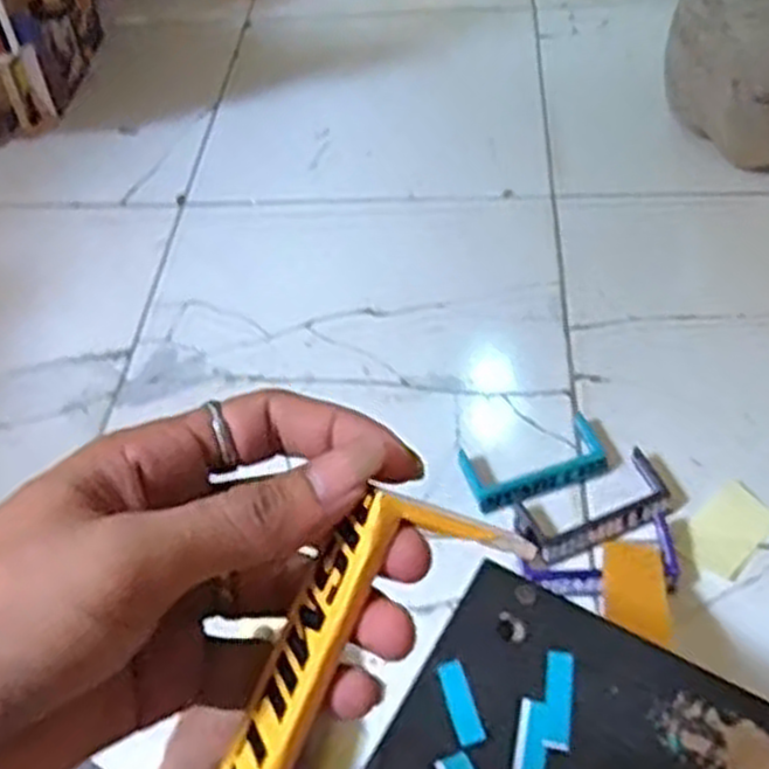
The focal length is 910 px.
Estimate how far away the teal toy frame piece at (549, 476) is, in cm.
71.0
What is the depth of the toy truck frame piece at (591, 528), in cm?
67.5
